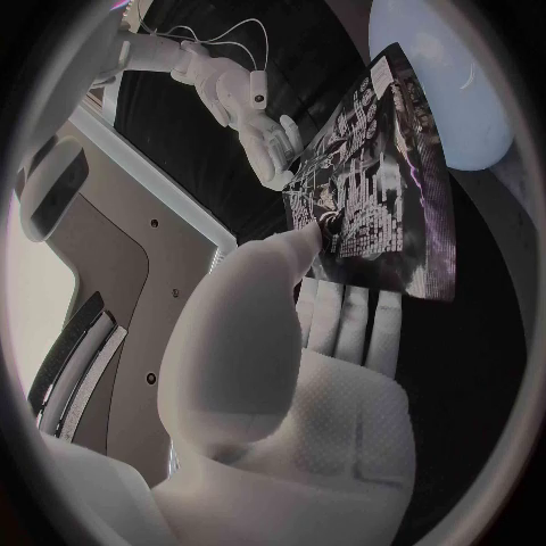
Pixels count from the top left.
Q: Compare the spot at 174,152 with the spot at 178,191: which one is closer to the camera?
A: I'd say the spot at 174,152.
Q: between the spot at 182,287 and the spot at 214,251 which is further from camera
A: The farther one is the spot at 214,251.
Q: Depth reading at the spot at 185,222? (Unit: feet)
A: Depth: 4.3 feet.
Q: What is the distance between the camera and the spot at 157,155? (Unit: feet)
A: I'd estimate 3.7 feet.
